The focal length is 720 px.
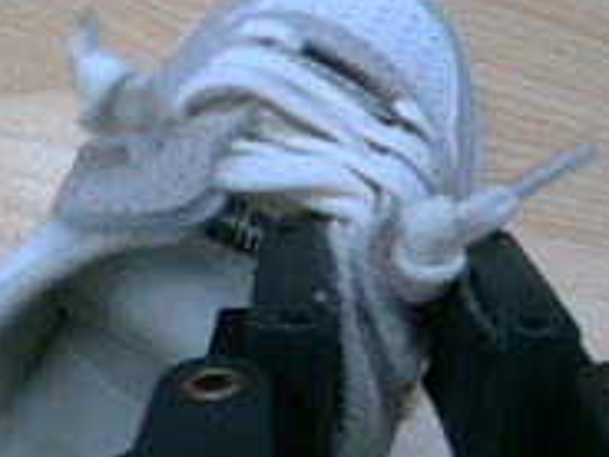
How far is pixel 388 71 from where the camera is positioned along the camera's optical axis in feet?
0.360

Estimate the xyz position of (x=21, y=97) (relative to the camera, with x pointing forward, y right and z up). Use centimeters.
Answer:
(18.3, -7.1, 3.3)

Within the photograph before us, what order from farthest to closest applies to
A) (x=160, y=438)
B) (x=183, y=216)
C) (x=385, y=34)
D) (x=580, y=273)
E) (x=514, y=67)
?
1. (x=514, y=67)
2. (x=580, y=273)
3. (x=385, y=34)
4. (x=183, y=216)
5. (x=160, y=438)

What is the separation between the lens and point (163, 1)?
204mm

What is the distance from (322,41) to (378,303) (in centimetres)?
4.1

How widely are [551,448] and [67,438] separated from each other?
70 millimetres

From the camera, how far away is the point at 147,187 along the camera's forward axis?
0.099m

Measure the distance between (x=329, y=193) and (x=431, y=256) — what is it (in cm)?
1.6

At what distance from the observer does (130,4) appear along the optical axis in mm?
202

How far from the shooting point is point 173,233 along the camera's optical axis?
96 mm

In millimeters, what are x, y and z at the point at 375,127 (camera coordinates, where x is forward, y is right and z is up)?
(103, 10, 14)

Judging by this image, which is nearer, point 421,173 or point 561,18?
point 421,173

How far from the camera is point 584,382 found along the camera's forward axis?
7.1 centimetres

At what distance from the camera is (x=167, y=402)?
0.068 metres

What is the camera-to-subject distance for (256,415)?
0.066 meters

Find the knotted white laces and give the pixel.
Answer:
[286,127]

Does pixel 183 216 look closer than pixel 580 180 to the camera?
Yes

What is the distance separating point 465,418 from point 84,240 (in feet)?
0.180
